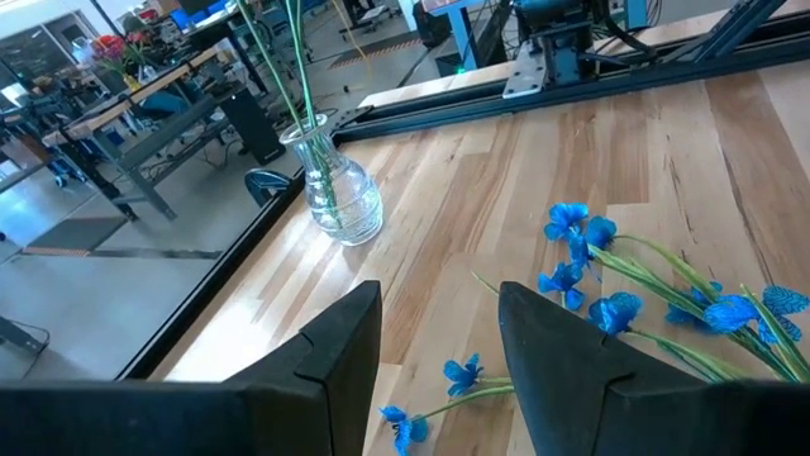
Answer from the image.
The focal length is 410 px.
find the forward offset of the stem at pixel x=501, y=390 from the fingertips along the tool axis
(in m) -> 0.114 metres
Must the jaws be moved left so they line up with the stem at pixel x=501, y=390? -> no
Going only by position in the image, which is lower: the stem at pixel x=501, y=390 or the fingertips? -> the stem at pixel x=501, y=390
